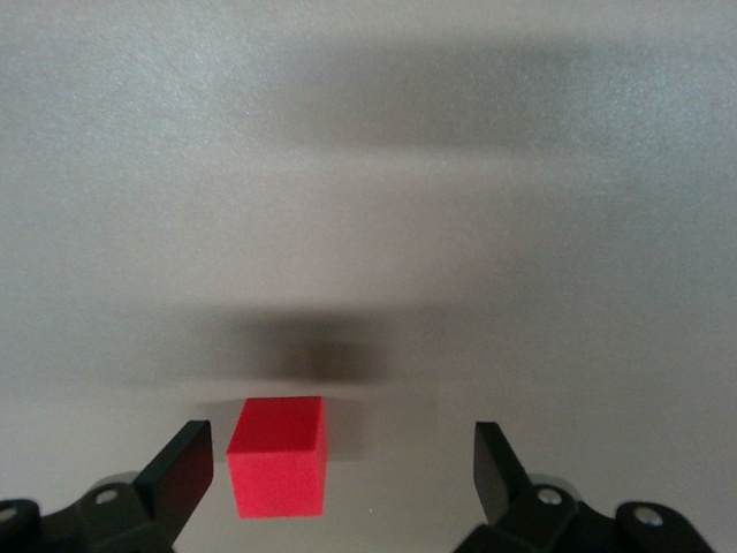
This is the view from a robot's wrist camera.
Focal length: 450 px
Between the surface at 487,204 and the surface at 267,293, what's the distance?
9.3 cm
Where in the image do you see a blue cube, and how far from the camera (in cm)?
I can't tell, because I don't see any blue cube.
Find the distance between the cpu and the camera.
I can't find the cpu in this picture.
